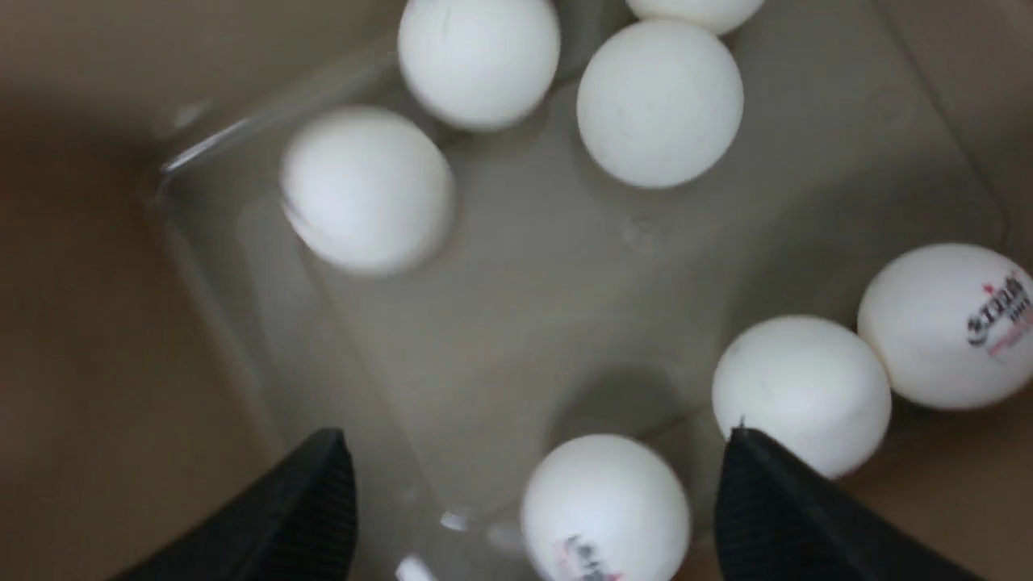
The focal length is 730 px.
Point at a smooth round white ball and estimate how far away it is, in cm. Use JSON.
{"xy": [945, 317], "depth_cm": 16.7}
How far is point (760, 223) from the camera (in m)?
0.199
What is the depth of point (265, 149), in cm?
20.7
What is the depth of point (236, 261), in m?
0.206
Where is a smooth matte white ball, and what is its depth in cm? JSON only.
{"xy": [801, 384], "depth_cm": 16.4}
